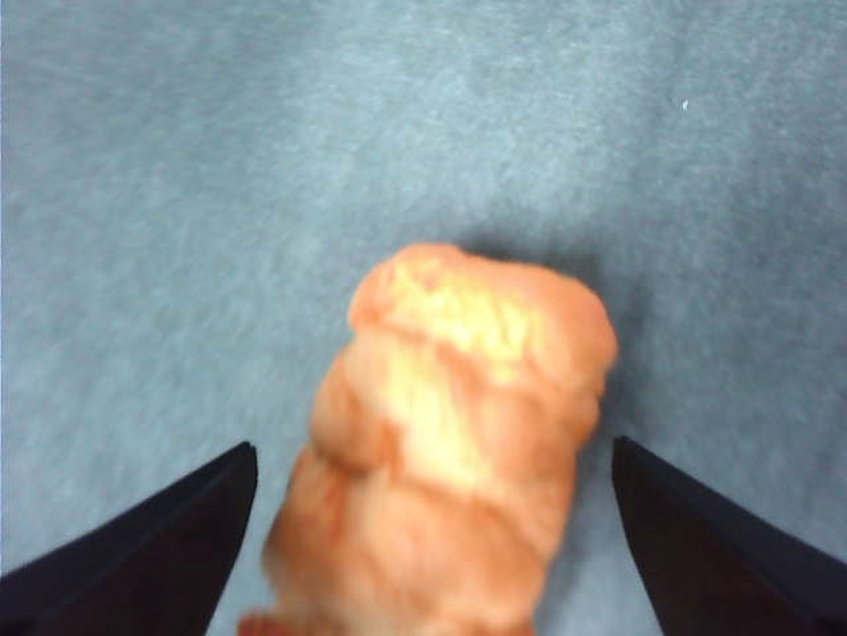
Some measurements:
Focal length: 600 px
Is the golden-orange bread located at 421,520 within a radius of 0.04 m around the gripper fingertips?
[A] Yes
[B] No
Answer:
[A] Yes
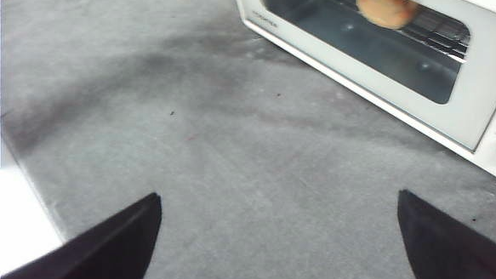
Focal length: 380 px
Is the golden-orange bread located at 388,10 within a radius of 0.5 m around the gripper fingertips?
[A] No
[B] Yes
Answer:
[B] Yes
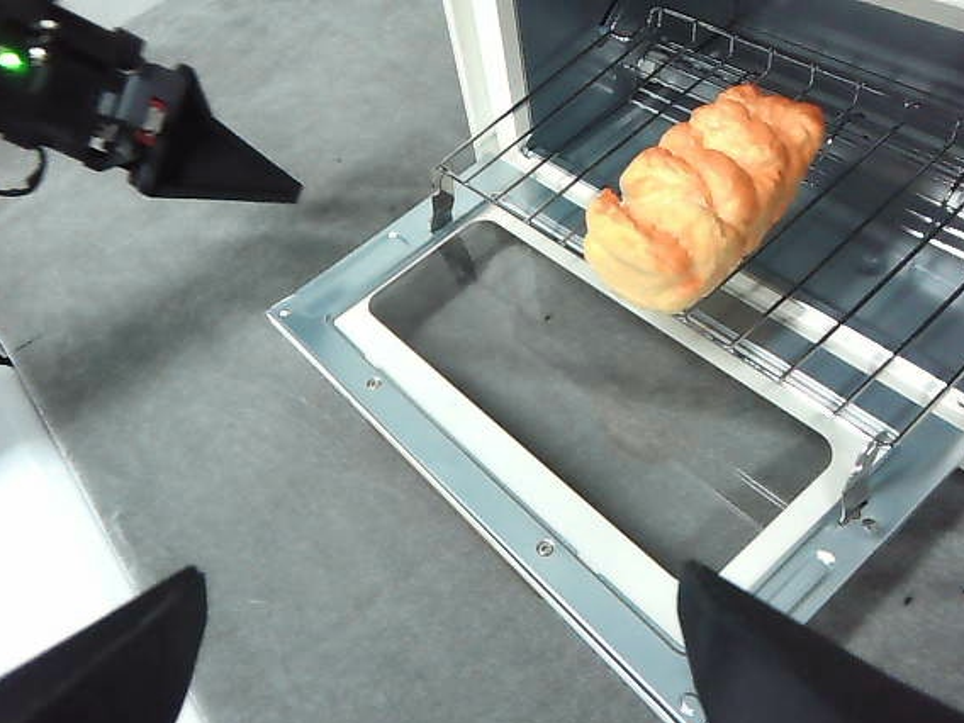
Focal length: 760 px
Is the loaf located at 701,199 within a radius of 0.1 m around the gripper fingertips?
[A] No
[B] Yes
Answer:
[A] No
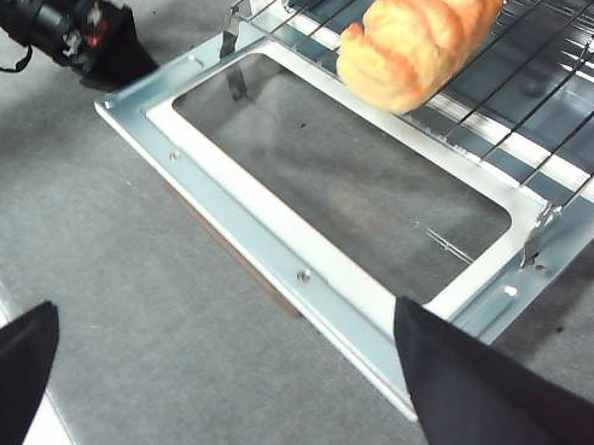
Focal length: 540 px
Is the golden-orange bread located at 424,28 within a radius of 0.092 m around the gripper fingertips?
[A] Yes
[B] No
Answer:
[B] No
